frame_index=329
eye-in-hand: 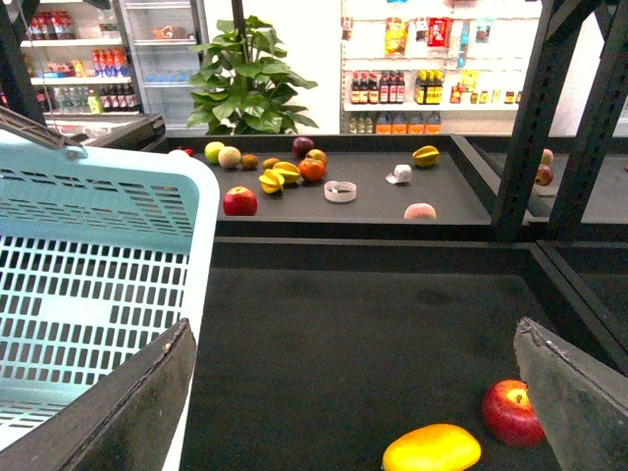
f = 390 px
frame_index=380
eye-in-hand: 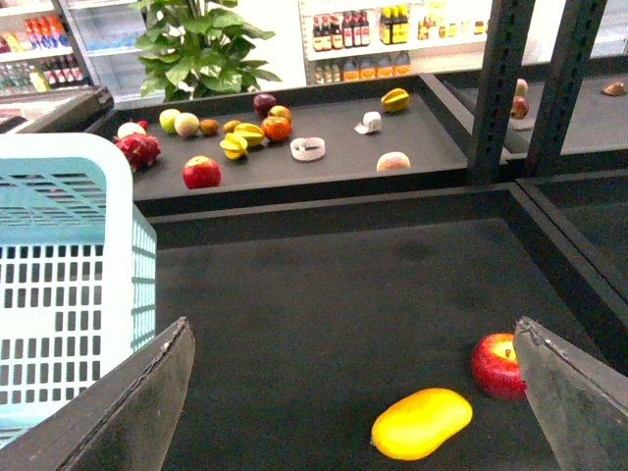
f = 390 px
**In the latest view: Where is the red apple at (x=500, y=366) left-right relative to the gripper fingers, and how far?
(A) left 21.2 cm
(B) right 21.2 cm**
B

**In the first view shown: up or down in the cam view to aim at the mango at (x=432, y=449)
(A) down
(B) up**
A

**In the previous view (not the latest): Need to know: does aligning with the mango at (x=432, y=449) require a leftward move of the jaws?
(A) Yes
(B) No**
B

